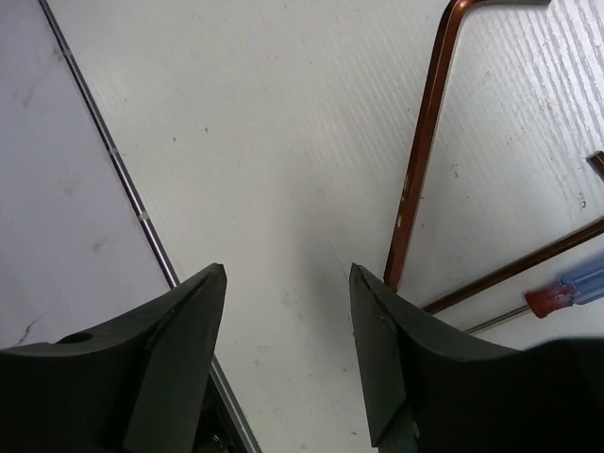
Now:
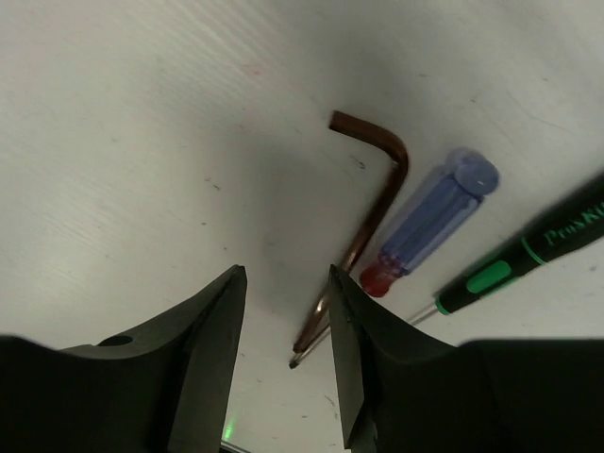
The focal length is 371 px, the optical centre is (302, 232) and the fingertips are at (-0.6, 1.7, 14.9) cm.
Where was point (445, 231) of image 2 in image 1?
out of view
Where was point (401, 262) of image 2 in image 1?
[576, 291]
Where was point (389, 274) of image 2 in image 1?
[557, 299]
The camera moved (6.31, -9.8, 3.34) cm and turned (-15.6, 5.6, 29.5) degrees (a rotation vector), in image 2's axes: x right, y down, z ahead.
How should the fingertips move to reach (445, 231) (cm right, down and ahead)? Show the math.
Match in image 1: out of view, so can't triangulate
Depth ≈ 14.5 cm
Right of the camera = (x − centre x) × depth / focal length = (445 − 302) × 14.5 / 371 = 5.6 cm
Down from the camera = (y − centre y) × depth / focal length = (231 − 232) × 14.5 / 371 = 0.0 cm
From the fingertips = (right, down, depth) − fingertips = (5.6, 0.0, 14.5) − (-0.6, 1.7, 14.9) = (6.2, -1.7, -0.4) cm
If I closed now, would that point be between the fingertips? no
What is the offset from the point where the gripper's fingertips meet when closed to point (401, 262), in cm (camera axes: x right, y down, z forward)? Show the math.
Match in image 1: (576, 291)
Lens distortion: small
With the camera's turn undone = (576, 291) rotated by (15.6, -5.6, -29.5) degrees = (503, 62)
Shift in y = 62 − 262 = -200 px
Pixels from centre = 62 − 232 = -170 px
Depth = (focal length × move down − pixels from centre × move ahead) / shift = (371 × (-9.8) − (-170) × 3.34) / (-200) = (-3635.8 − (-567.8)) / (-200) = -3068 / (-200) = 15.3 cm
Right of the camera = (x − centre x) × depth / focal length = (401 − 302) × 15.3 / 371 = 4.1 cm
Down from the camera = (y − centre y) × depth / focal length = (262 − 232) × 15.3 / 371 = 1.2 cm
From the fingertips = (right, down, depth) − fingertips = (4.1, 1.2, 15.3) − (-0.6, 1.7, 14.9) = (4.7, -0.5, 0.4) cm
If I closed now, would that point be between the fingertips? maybe
